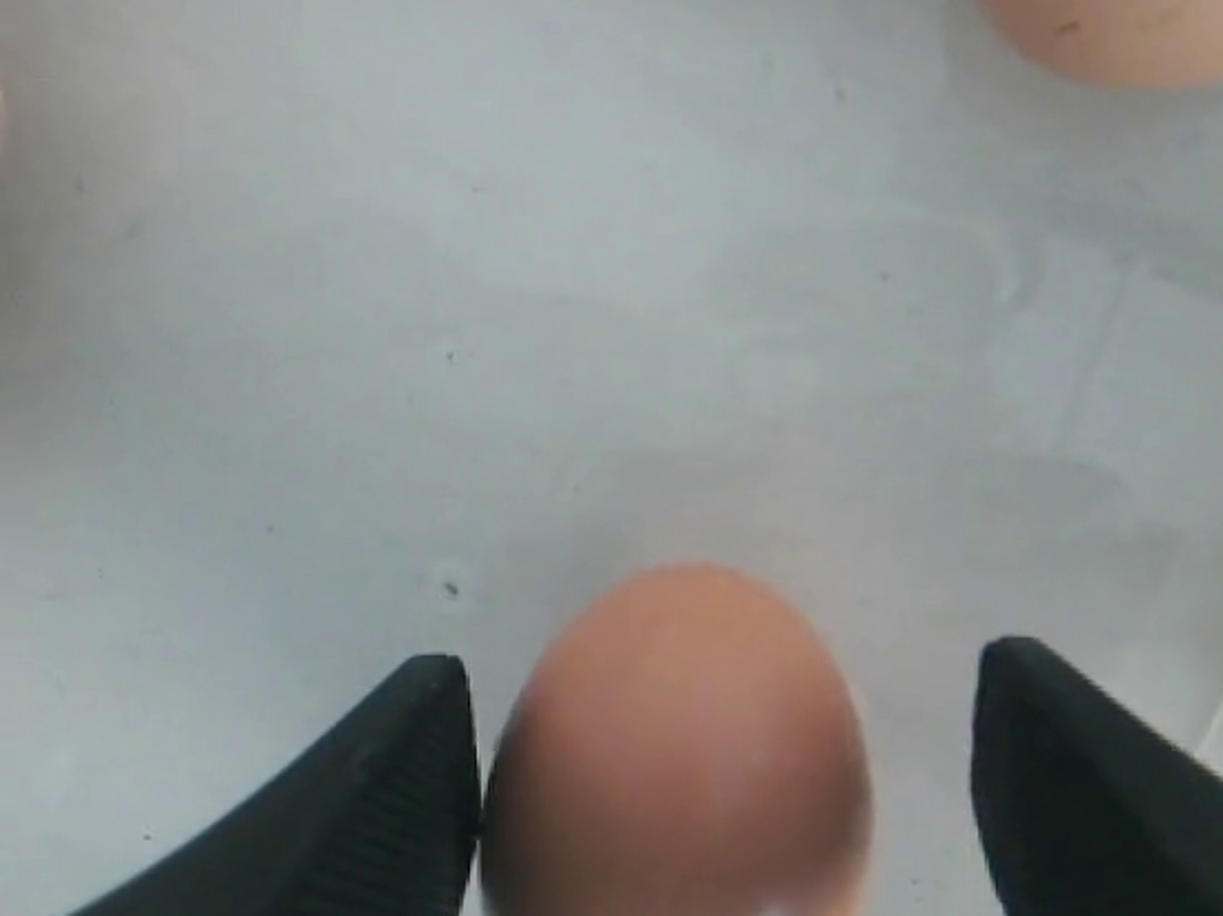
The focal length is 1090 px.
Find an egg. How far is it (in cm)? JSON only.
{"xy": [676, 839], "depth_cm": 10.0}
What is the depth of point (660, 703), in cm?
10.6
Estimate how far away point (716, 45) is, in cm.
14.4
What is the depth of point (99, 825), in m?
0.173
